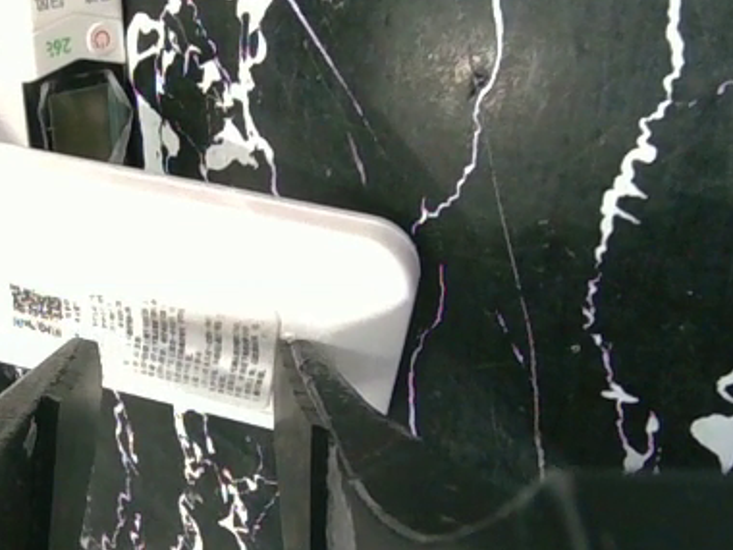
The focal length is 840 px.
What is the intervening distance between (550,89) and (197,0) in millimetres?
87

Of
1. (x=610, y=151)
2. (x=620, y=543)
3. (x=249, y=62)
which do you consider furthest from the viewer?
(x=249, y=62)

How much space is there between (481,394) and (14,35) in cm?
13.1

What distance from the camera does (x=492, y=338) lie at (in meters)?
0.155

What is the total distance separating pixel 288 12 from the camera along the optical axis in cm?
16.3

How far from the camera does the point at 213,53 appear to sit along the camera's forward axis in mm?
182

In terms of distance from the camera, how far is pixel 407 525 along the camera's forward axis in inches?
2.59

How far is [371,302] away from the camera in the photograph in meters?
0.149

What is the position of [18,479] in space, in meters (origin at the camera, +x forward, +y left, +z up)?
(0.088, 0.038, -0.023)

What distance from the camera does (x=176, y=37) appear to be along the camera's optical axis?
0.189 metres

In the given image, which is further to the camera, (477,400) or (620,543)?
(477,400)

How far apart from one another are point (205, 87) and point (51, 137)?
0.042 metres

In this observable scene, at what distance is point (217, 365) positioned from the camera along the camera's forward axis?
0.514 ft

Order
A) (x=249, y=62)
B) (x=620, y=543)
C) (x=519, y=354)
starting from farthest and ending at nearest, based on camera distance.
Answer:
(x=249, y=62) > (x=519, y=354) > (x=620, y=543)

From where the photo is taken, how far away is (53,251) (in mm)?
150

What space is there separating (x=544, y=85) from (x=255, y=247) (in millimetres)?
54

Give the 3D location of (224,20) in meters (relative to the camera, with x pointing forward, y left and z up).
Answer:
(0.176, 0.031, 0.055)

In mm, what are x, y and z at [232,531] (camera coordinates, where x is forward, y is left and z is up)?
(243, 40, -75)

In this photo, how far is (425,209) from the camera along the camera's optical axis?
0.156 m

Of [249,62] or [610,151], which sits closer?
[610,151]

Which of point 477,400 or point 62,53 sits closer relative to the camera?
point 477,400

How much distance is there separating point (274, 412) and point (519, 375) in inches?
1.71

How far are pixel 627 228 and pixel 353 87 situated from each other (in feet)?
0.184
